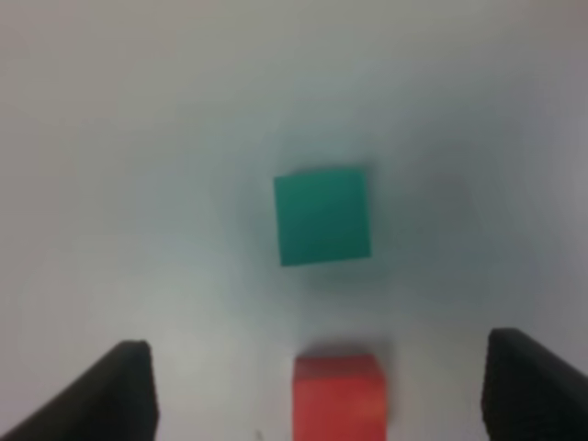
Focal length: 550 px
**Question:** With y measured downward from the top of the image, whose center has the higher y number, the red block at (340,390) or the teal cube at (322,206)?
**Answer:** The red block.

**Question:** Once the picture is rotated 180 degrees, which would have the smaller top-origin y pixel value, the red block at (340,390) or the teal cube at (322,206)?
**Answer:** The red block.

